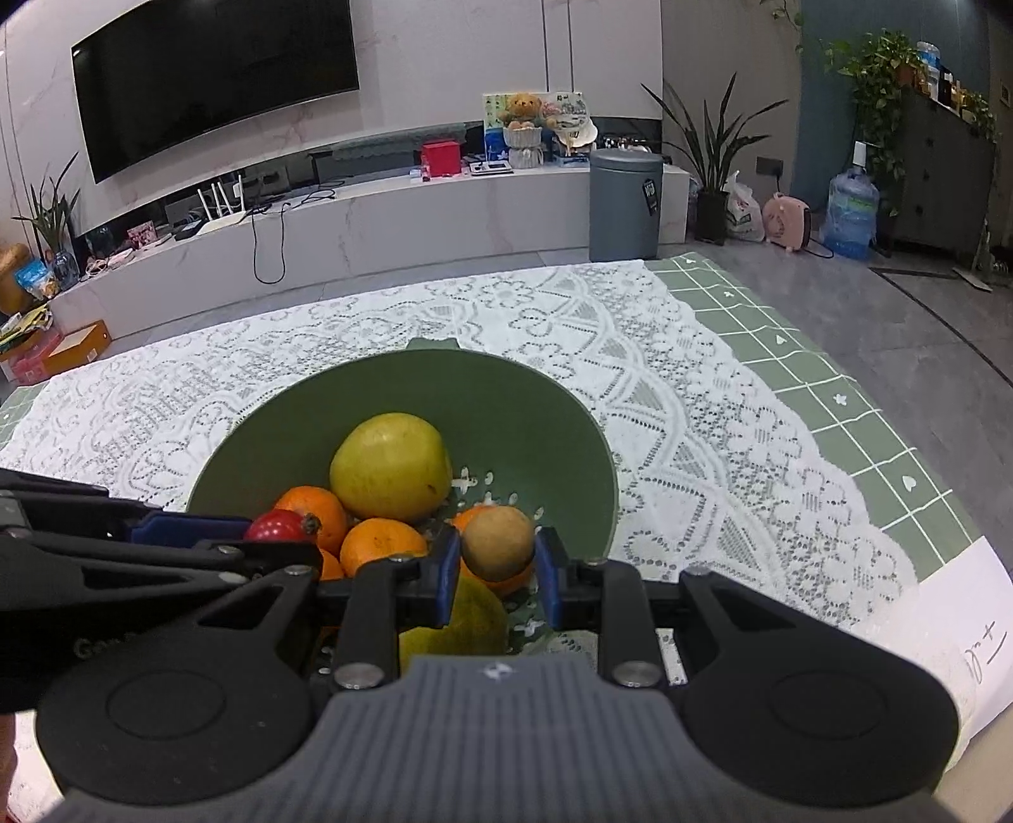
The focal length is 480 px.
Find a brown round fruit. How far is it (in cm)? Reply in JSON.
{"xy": [497, 542], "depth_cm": 13.4}
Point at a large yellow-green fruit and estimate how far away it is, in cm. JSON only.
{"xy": [391, 465], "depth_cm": 24.0}
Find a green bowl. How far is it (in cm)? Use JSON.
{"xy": [506, 393], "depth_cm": 25.8}
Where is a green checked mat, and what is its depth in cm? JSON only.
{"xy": [818, 359], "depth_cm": 37.7}
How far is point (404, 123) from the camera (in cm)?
152.1
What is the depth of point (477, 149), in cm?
165.8
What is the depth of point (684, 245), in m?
1.699
